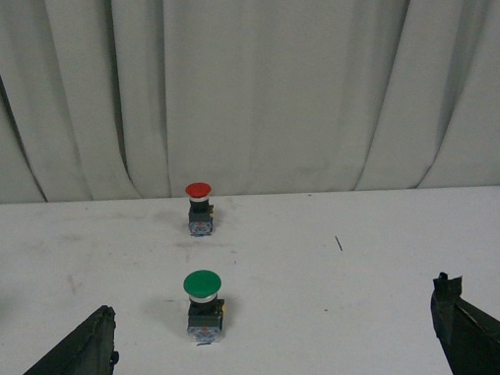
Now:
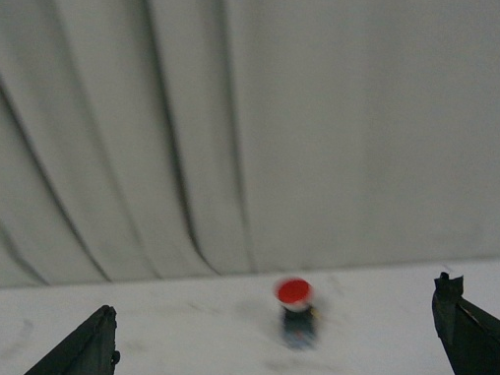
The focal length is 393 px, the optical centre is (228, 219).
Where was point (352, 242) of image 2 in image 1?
[244, 170]
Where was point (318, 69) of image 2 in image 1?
[221, 32]
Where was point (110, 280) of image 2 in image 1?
[48, 200]
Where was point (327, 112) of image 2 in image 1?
[227, 64]
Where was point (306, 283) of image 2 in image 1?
[207, 185]
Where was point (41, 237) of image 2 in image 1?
out of view
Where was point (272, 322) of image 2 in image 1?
[183, 223]
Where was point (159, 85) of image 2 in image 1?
[108, 30]
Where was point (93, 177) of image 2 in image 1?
[46, 101]
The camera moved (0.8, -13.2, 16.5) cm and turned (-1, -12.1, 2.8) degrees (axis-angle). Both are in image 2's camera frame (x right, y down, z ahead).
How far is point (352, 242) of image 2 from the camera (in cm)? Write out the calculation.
Match in image 1: (244, 170)
Lens distortion: small
Without the rotation = (244, 170) rotated by (1, 12.1, -2.8) degrees = (327, 159)
Shift in y = 159 − 242 = -83 px
Pixels from centre = 159 − 219 = -60 px
Depth = (focal length × move down − pixels from centre × move ahead) ÷ shift = (393 × (-13.2) − (-60) × 16.5) ÷ (-83) = (-5187.6 − (-990)) ÷ (-83) = -4197.6 ÷ (-83) = 50.6 cm
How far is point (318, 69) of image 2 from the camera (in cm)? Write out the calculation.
Match in image 1: (221, 32)
Lens distortion: small
Without the rotation = (221, 32) rotated by (1, 12.1, -2.8) degrees = (296, 19)
Shift in y = 19 − 69 = -50 px
Pixels from centre = 19 − 219 = -200 px
Depth = (focal length × move down − pixels from centre × move ahead) ÷ shift = (393 × (-13.2) − (-200) × 16.5) ÷ (-50) = (-5187.6 − (-3300)) ÷ (-50) = -1887.6 ÷ (-50) = 37.8 cm
